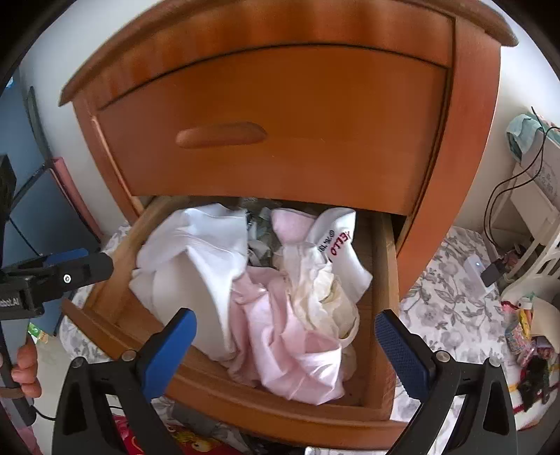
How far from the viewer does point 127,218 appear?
302 millimetres

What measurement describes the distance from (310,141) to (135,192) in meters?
0.265

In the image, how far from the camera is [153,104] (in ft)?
0.489

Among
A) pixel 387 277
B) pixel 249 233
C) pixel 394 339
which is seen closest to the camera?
pixel 394 339

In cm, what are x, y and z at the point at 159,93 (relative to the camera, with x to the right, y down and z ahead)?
(-11.8, -14.5, 14.0)

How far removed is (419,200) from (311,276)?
4.96 inches

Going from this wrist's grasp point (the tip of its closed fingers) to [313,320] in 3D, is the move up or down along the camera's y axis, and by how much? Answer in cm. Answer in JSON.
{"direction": "down", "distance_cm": 3.1}

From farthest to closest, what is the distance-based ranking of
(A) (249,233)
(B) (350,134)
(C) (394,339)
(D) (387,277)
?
(A) (249,233) > (D) (387,277) > (B) (350,134) > (C) (394,339)

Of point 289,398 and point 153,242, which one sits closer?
point 289,398

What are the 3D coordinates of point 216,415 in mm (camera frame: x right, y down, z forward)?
(-41, 105, 98)

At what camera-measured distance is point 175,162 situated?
205 mm

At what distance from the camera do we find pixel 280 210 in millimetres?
260

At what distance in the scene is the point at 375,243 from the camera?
0.898 feet

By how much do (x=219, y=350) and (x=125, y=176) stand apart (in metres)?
0.270

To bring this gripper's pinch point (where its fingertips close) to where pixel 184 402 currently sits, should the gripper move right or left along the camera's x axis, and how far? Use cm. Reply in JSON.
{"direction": "left", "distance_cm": 6.6}

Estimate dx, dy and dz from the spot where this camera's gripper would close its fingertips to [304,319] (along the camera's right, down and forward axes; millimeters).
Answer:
(18, 29, 56)

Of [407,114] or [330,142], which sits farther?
[330,142]

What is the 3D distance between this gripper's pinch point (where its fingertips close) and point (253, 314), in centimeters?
4.6

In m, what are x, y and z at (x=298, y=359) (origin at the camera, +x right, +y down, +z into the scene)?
(0.011, 0.082, 0.140)

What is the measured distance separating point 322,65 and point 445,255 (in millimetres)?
559

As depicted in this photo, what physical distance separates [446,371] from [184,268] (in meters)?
0.214

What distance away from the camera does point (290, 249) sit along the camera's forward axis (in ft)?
0.703

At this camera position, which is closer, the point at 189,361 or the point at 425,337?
the point at 189,361

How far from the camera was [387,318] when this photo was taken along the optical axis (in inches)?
3.61

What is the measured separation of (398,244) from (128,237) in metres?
0.366

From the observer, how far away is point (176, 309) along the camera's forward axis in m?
0.220

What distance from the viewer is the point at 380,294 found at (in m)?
0.211
